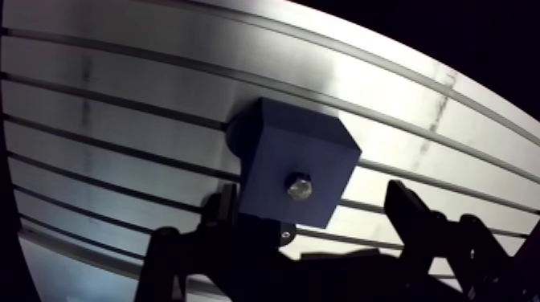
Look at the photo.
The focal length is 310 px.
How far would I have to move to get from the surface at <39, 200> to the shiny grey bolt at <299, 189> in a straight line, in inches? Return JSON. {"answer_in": 12.9}
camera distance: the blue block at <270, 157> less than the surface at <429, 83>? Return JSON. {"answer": true}
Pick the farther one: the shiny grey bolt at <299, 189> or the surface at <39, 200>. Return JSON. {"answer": "surface at <39, 200>"}
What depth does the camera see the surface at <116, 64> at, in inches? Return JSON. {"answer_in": 9.9}
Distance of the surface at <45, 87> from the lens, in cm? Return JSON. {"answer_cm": 25.8}
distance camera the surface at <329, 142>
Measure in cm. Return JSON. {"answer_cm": 21.3}
